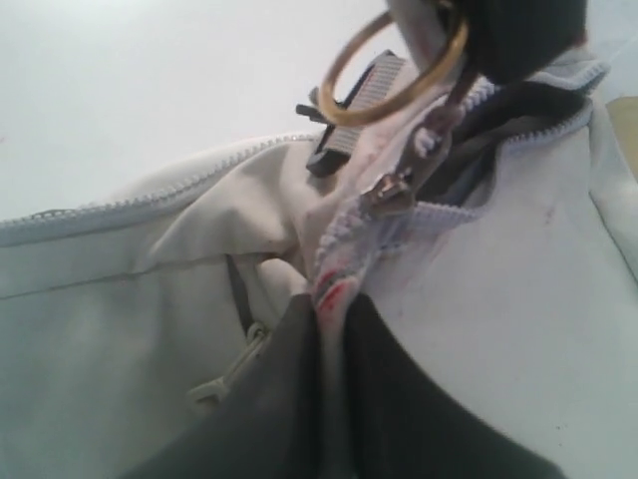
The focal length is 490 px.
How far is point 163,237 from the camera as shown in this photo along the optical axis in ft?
0.673

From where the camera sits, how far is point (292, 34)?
14.06 inches

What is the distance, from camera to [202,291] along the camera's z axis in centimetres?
20.3

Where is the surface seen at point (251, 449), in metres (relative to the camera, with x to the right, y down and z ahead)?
(-0.008, 0.029, 0.063)

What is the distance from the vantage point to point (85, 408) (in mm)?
185

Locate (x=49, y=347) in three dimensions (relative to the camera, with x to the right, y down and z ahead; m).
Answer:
(-0.104, 0.050, 0.192)

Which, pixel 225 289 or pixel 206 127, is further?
pixel 206 127

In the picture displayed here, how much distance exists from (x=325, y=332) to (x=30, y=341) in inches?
5.68

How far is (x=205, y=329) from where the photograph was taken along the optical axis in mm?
198

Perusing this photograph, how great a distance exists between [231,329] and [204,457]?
139 millimetres

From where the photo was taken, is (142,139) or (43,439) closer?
(43,439)

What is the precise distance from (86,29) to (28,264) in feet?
0.530

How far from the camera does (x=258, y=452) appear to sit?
6.2 centimetres

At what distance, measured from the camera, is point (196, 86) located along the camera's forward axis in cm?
30.6

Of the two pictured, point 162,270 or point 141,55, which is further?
point 141,55

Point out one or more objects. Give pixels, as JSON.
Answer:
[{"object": "brass ring", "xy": [394, 65]}]

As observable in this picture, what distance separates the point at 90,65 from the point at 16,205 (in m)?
0.094

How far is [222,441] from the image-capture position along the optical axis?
0.214 ft
